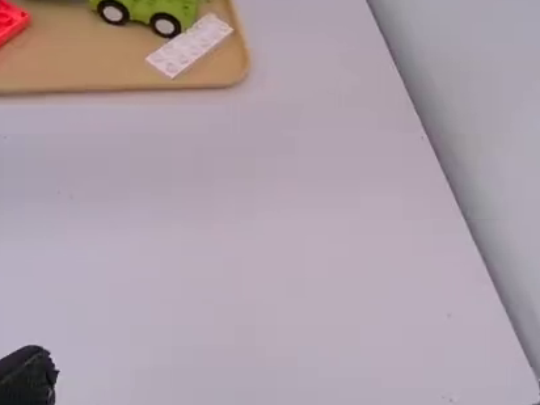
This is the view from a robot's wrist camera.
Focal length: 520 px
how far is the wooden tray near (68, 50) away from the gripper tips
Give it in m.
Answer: My estimate: 0.443 m.
